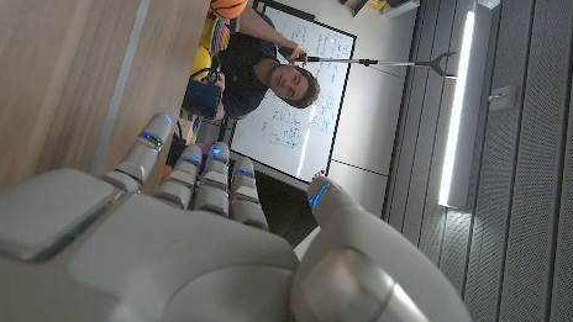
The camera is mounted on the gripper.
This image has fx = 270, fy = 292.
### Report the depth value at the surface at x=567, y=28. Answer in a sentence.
I'd estimate 1.38 m.

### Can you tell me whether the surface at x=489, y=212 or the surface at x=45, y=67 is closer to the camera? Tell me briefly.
The surface at x=45, y=67, by the look of it.

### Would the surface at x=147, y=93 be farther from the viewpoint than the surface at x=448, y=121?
Nope

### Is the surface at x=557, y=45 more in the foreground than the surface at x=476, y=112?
Yep

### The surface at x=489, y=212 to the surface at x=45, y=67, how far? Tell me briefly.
About 1.94 m apart.

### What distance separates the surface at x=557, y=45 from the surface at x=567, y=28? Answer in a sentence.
That's roughly 0.07 m.

